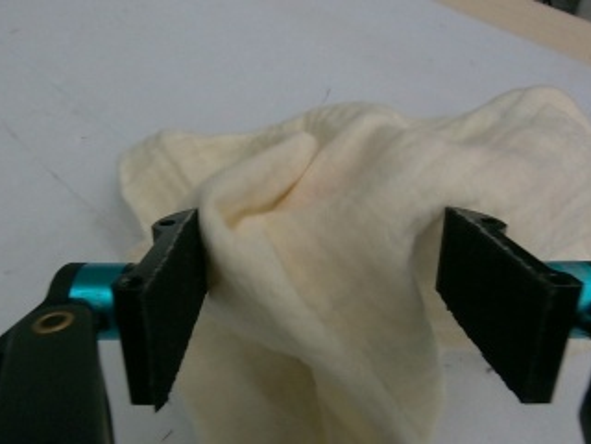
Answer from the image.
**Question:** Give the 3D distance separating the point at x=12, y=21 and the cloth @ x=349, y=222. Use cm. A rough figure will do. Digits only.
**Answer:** 28

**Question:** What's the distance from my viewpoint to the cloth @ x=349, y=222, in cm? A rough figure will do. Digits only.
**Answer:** 10

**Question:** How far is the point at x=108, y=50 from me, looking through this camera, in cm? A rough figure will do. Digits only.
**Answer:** 24

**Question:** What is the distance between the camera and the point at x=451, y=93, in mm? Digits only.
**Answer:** 221

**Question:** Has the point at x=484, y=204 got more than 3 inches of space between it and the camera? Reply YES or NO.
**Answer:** YES

